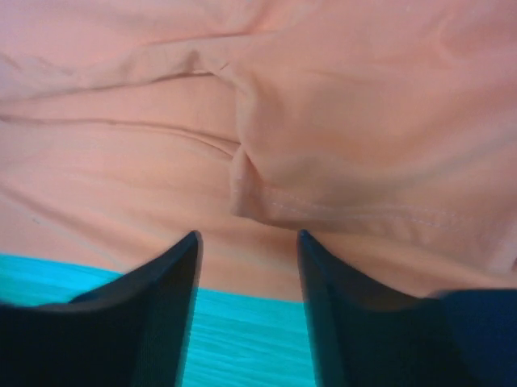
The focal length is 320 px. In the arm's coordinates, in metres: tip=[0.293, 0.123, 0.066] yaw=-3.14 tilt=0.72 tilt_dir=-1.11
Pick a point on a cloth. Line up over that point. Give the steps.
Cloth: at (352, 122)
Where the gripper would land: (278, 210)
Offset right in the picture ≈ 0.040 m
Offset up in the picture ≈ 0.052 m
Picture right, in the arm's axes = (cos(yaw), sin(yaw)) = (cos(-3.14), sin(-3.14)) = (-1.000, -0.002)
Picture up, in the arm's axes = (-sin(yaw), cos(yaw)) = (0.002, -1.000)
Move = offset right * picture right + offset up * picture up = 0.040 * (-1.000, -0.002) + 0.052 * (0.002, -1.000) = (-0.040, -0.052) m
Goal = tip + move = (0.293, 0.123) + (-0.040, -0.052) = (0.253, 0.071) m
Distance to move = sqrt((-0.040)^2 + (-0.052)^2) = 0.066 m
Lined up before moving (within 0.02 m)? 0.066 >= 0.02, so no
